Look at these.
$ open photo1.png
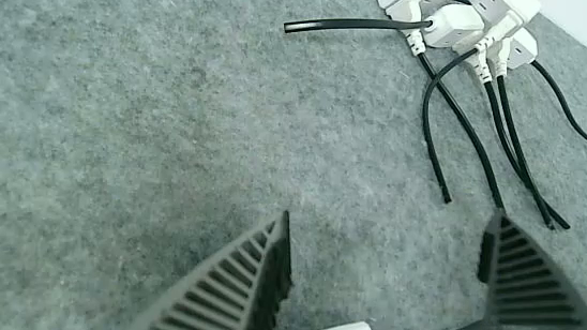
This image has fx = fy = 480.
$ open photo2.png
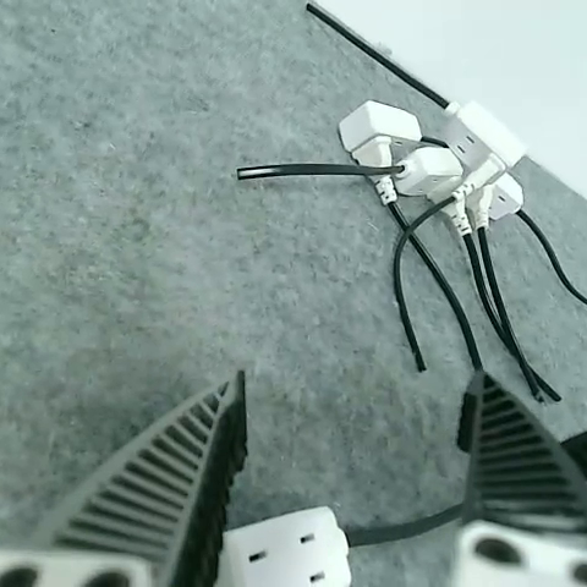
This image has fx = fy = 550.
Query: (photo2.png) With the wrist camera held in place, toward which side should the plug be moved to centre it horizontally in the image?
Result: left
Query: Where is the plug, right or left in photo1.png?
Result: right
